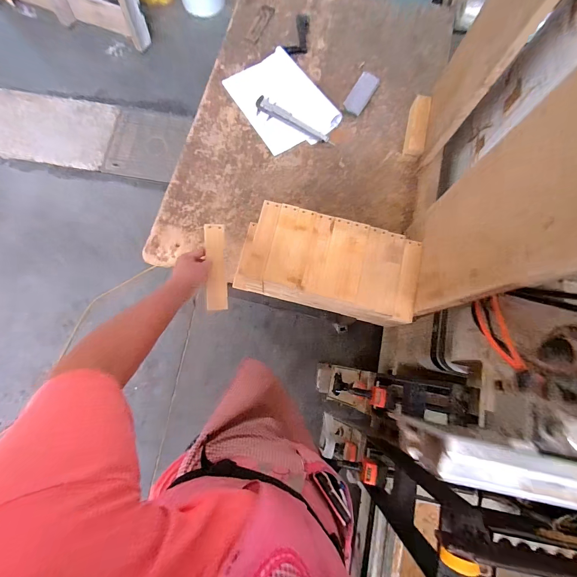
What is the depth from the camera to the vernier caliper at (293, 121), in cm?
90.3
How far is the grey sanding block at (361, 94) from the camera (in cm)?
91.1
